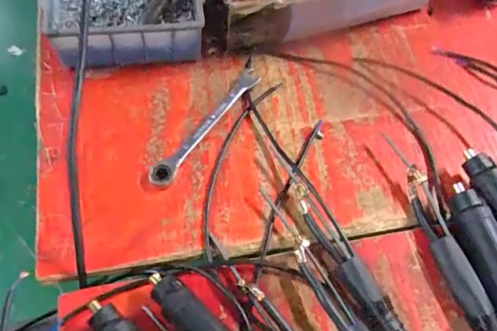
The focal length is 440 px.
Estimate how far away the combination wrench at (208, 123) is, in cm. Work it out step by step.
Edges: (255, 72), (152, 184)
True span across the view ≈ 14.0 cm
Span in pixels = √((255 − 152)² + (184 − 72)²) = 152 px
Depth = focal length × true span / span in pixels = 440 × 14.0 / 152 = 40.5 cm
